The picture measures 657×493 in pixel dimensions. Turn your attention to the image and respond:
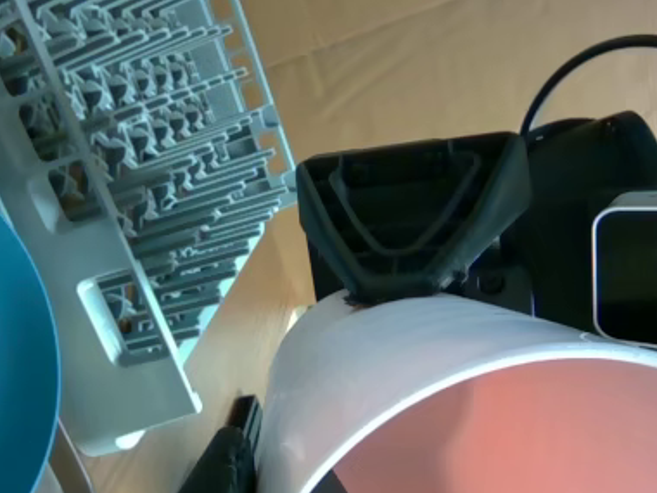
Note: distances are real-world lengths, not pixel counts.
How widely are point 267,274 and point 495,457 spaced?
0.76 metres

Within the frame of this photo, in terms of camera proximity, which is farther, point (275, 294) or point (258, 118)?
point (275, 294)

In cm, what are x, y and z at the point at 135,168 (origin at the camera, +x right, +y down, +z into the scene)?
(-18.2, -7.4, 51.4)

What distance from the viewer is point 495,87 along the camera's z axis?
0.83 metres

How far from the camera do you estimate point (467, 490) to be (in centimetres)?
13.0

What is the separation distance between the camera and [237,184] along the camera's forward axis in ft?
2.00

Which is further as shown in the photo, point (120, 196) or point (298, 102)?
point (298, 102)

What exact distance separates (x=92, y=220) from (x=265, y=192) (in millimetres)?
337

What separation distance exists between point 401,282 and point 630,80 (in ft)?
2.70

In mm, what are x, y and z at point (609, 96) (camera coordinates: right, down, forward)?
(377, -204, 816)

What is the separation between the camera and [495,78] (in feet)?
2.72

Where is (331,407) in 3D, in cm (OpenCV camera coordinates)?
(0.0, 2.2, 7.6)

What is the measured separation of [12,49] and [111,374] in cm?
20.3

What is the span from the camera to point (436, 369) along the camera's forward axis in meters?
0.07

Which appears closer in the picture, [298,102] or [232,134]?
[232,134]

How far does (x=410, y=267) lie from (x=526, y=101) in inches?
31.11

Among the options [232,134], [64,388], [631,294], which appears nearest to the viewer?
[631,294]

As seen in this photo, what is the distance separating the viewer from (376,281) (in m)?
0.12

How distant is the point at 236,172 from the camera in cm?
62.2

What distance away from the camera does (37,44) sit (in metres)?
0.28

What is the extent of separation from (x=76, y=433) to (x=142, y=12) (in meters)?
0.45

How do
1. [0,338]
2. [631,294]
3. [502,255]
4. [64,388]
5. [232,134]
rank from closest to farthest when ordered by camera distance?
[631,294] → [502,255] → [0,338] → [64,388] → [232,134]

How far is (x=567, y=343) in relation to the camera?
2.89 inches
